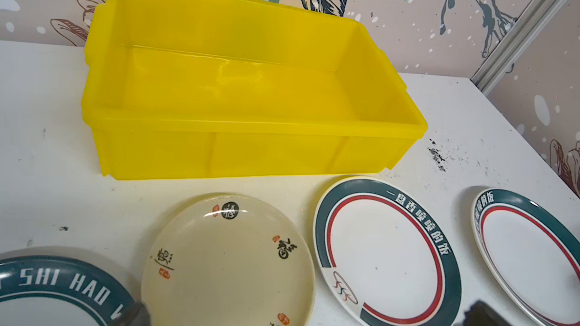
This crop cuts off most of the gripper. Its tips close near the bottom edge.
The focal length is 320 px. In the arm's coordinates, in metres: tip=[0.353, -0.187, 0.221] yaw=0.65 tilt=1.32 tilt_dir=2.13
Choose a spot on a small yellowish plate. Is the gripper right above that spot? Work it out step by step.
Small yellowish plate: at (228, 285)
Where the gripper would land: below the picture
Offset right in the picture ≈ -0.004 m
Offset up in the picture ≈ 0.096 m
Picture right, in the arm's axes = (cos(yaw), sin(yaw)) = (cos(0.65), sin(0.65)) = (0.796, 0.605)
Picture up, in the arm's axes = (-sin(yaw), cos(yaw)) = (-0.605, 0.796)
Move = offset right · picture right + offset up · picture up = -0.004 · (0.796, 0.605) + 0.096 · (-0.605, 0.796) = (-0.061, 0.074) m
Goal = tip + move = (0.353, -0.187) + (-0.061, 0.074) = (0.292, -0.113) m
Distance to move = √((-0.061)² + 0.074²) = 0.096 m
Lined up (within 0.02 m)? 0.096 ≥ 0.02, so no
